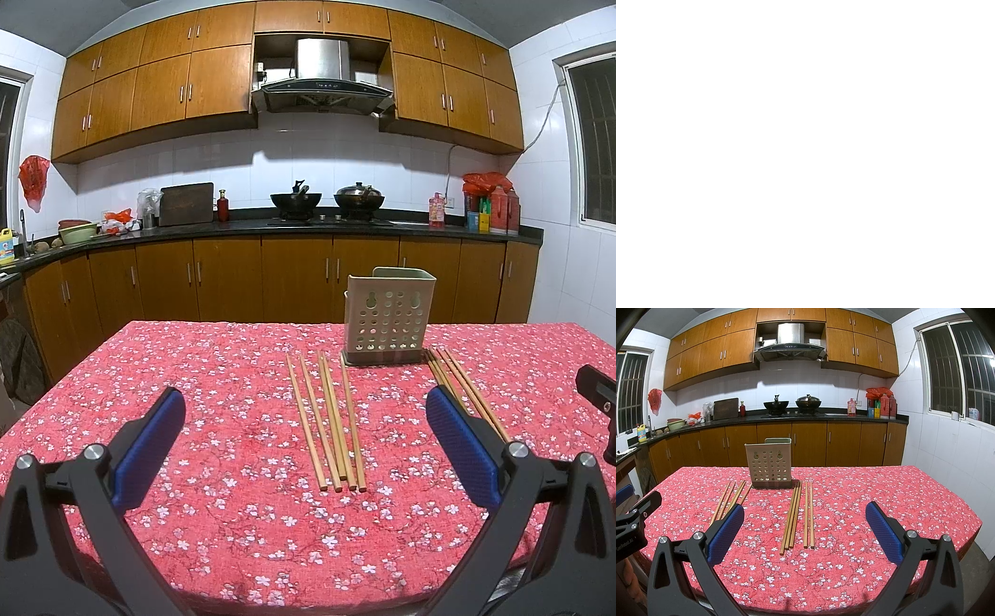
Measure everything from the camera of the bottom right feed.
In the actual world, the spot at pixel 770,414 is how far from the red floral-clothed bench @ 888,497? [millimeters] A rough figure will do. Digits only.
1673
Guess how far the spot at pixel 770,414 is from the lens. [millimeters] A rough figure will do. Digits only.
1732
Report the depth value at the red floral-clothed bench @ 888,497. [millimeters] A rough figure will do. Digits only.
385
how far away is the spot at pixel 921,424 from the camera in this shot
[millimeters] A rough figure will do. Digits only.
1353
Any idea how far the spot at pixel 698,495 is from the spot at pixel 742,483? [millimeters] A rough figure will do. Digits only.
163
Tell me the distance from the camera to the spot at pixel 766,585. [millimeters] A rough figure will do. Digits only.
163
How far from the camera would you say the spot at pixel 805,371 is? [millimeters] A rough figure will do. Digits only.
1823
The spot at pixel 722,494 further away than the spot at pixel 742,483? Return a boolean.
False
